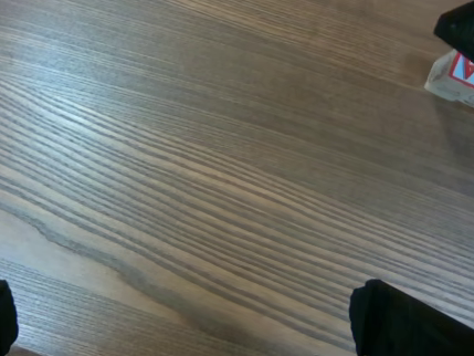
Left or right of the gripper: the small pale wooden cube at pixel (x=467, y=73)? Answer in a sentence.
To grasp the small pale wooden cube at pixel (x=467, y=73), the jaws have to slide right.
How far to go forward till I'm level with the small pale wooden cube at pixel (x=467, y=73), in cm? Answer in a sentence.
Looking down the gripper's axis, the fingertips are behind the small pale wooden cube at pixel (x=467, y=73) by 23.7 cm.
